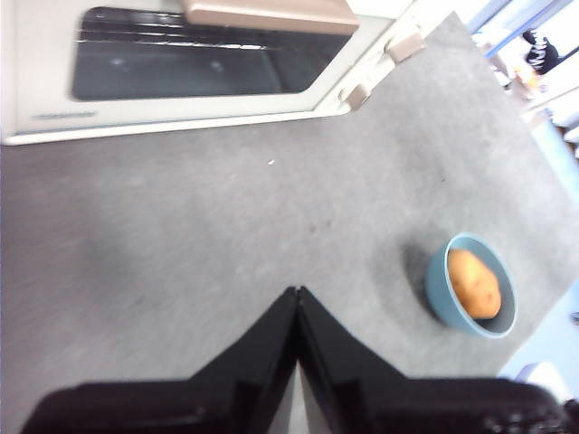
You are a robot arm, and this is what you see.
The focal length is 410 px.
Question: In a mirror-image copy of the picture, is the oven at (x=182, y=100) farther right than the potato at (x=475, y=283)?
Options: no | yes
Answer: yes

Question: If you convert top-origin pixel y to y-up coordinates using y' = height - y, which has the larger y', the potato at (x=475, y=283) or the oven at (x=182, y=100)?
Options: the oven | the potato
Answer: the oven

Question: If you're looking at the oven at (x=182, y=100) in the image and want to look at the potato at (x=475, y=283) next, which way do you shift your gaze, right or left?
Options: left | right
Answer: right

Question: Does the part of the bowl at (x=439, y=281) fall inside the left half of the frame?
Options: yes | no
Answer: no

